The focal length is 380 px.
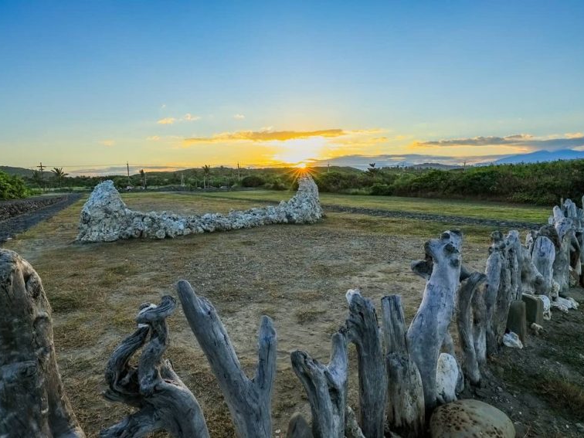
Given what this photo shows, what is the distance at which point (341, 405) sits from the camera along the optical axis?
2.57 meters

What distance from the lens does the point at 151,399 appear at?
2167mm

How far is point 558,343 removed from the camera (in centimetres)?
498

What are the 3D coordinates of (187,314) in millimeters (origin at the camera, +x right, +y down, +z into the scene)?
(-655, 598, 2336)

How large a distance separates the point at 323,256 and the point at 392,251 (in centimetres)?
188

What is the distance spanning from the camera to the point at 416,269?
14.0 ft

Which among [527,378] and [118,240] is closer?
[527,378]

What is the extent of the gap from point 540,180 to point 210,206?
20.7 m

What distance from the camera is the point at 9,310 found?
1.84 meters

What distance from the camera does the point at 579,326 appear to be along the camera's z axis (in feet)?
18.1

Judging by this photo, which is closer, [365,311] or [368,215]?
[365,311]

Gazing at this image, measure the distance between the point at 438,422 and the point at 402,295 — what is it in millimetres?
3683

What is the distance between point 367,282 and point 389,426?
4.41m

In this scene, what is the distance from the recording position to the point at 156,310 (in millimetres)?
2138

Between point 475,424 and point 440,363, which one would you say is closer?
point 475,424

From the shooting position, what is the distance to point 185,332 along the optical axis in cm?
529

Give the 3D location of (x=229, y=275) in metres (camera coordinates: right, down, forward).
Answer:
(-1.37, 1.24, 8.21)

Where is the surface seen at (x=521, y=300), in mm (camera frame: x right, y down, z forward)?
(3122, 1108, 5204)

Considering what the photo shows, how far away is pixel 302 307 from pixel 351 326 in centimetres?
343

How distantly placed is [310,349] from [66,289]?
210 inches

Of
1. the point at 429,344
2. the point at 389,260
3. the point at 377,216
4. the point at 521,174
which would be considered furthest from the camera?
the point at 521,174

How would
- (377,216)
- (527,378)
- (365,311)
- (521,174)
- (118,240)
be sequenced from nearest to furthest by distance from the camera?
(365,311) < (527,378) < (118,240) < (377,216) < (521,174)

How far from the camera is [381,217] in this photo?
17.5m
